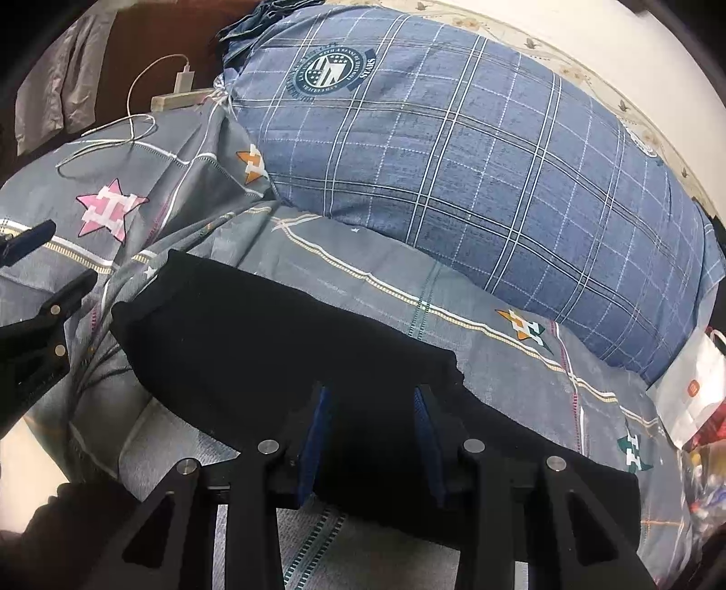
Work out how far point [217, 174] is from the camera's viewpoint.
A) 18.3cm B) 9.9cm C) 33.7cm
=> C) 33.7cm
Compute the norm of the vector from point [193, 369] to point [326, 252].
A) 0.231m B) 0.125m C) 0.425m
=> A) 0.231m
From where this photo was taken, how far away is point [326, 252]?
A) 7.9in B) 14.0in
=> B) 14.0in
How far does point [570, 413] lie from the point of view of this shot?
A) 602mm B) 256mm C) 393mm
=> B) 256mm
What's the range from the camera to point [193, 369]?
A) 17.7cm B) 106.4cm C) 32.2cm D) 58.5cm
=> A) 17.7cm
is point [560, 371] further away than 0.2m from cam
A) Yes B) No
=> A) Yes
